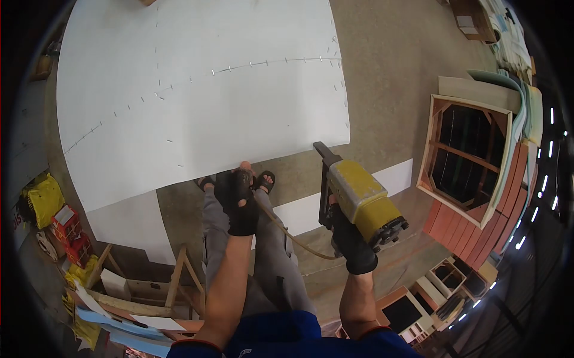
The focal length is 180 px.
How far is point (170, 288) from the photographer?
0.841 metres

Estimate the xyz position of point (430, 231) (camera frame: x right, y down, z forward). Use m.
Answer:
(2.220, 0.795, 2.245)

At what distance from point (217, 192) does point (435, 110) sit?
7.055ft

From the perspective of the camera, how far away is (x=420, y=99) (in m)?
1.358

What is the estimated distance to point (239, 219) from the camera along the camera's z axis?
309mm

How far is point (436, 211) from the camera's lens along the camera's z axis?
199.7 centimetres

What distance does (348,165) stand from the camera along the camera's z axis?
0.236 metres

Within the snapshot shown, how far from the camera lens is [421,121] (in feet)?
4.848

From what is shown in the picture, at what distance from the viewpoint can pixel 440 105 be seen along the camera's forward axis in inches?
54.33

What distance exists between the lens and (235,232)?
318mm

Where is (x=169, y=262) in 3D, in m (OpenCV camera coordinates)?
(-1.120, 0.745, 1.302)

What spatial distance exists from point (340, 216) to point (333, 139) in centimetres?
15.0

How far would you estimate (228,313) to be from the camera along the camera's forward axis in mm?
278

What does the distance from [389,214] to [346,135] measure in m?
0.194

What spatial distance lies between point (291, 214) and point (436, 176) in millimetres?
1751

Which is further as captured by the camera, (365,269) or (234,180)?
(234,180)

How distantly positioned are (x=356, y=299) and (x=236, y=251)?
24.5 centimetres

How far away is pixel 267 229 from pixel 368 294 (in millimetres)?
584

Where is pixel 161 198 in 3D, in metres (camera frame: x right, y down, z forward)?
(-0.963, 0.123, 1.113)
